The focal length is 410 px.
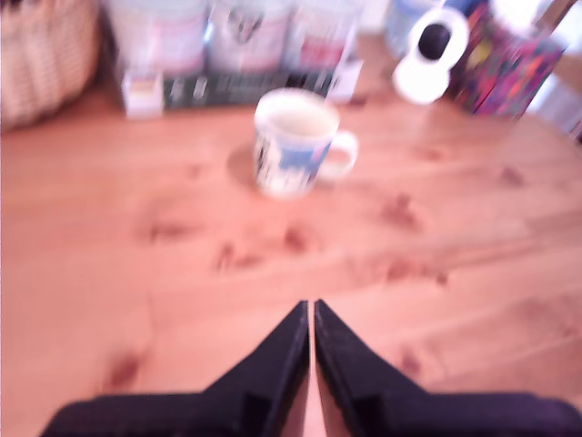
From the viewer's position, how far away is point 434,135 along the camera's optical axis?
56.7 centimetres

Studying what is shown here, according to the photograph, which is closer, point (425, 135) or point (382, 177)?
point (382, 177)

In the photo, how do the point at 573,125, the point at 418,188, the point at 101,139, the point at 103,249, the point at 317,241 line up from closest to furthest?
the point at 103,249 < the point at 317,241 < the point at 101,139 < the point at 418,188 < the point at 573,125

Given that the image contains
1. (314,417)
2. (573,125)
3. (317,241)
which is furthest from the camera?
(573,125)

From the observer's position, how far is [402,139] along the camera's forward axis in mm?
547

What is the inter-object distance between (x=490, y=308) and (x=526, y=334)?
0.037 m

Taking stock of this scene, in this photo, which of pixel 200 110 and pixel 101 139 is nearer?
pixel 101 139

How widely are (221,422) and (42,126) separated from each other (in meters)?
0.485

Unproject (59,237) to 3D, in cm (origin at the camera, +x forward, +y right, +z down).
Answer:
(36.0, -20.0, 1.6)

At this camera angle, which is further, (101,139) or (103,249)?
(101,139)

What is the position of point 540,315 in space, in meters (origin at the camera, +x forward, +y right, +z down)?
(0.398, 0.239, 0.092)

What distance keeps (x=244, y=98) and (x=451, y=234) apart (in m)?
0.296

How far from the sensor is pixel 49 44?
1.316ft

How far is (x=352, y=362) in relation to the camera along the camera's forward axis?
0.295 feet

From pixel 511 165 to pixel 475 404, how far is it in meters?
0.574

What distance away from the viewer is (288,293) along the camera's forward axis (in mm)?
364

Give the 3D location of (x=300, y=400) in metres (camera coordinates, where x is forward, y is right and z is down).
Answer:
(0.109, 0.003, 0.048)

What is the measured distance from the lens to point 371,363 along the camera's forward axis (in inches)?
3.52

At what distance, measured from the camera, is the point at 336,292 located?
0.374 m

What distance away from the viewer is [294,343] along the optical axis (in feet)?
0.329

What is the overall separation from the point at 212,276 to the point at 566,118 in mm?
652

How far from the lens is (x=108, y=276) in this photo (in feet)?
1.130

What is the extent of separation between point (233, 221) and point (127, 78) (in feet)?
0.649
